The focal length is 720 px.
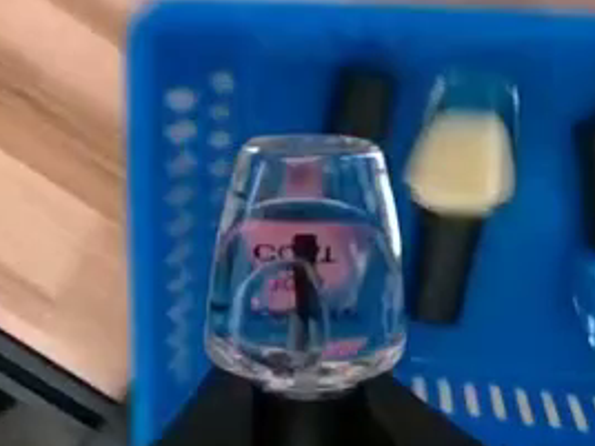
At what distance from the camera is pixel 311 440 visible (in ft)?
0.287

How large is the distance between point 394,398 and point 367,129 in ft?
0.333

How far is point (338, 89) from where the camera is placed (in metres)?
0.184

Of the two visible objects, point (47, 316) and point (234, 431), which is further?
point (47, 316)

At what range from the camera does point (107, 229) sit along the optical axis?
20.8cm

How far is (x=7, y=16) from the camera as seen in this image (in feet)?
0.621

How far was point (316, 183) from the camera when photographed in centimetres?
9.4

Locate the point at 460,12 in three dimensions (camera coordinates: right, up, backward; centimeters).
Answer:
(2.7, 3.6, -12.8)

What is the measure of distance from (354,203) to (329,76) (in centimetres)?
9.8

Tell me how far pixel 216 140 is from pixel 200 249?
0.089ft

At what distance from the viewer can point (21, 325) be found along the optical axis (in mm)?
222

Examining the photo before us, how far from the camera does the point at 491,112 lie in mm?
175

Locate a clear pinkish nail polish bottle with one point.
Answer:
(298, 271)

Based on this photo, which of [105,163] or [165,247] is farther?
[105,163]

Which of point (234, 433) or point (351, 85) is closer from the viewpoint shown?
point (234, 433)

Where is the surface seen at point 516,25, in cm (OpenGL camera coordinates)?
(3.7, 3.3, -12.8)

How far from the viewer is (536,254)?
7.78 inches

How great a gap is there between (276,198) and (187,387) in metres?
0.103
